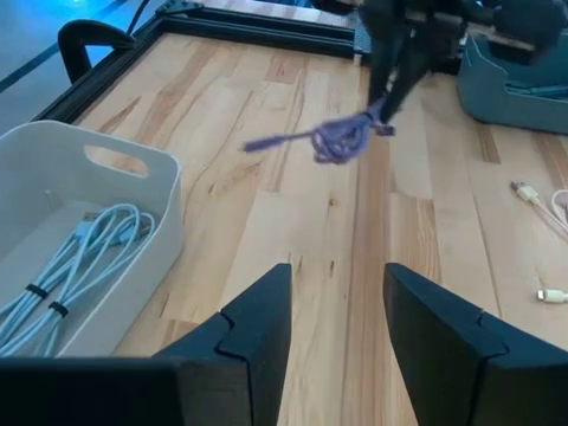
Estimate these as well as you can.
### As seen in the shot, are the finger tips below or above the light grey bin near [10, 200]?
Below.

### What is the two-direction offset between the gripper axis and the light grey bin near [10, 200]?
9.5 inches left; 1.3 inches down.

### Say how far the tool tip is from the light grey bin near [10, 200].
12.1 inches.

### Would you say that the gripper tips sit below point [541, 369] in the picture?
No.

